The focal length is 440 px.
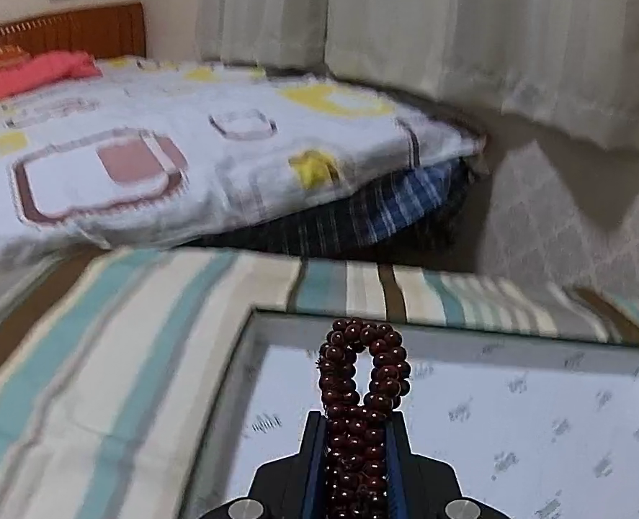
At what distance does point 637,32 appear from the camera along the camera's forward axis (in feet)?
1.806

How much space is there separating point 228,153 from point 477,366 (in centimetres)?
52.1

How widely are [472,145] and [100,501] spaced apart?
0.925 metres

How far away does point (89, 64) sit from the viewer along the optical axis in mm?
1707

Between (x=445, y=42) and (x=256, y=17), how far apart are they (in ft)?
2.221

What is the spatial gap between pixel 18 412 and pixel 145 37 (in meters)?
2.583

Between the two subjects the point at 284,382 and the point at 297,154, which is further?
the point at 297,154

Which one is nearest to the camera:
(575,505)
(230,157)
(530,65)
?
(575,505)

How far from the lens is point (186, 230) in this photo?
0.577 m

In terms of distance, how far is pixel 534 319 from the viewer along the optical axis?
355 millimetres

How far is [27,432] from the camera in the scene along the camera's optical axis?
227 millimetres

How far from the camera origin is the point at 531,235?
93.4 centimetres

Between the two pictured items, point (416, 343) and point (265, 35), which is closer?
point (416, 343)

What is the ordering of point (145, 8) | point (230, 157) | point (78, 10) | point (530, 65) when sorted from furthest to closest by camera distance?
1. point (145, 8)
2. point (78, 10)
3. point (530, 65)
4. point (230, 157)

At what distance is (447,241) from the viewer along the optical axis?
1.075 meters

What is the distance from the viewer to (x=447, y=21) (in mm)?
796

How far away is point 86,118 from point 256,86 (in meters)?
0.445

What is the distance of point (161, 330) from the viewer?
0.327 m

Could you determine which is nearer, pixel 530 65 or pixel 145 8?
pixel 530 65

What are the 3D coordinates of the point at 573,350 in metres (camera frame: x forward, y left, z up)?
(0.296, -0.195, -0.065)

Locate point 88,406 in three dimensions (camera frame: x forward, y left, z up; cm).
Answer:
(25.2, 15.4, -9.1)

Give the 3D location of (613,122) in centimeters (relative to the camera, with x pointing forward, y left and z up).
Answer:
(63.6, -50.8, 26.2)

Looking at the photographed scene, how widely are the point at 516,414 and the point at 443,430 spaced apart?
5.9 centimetres
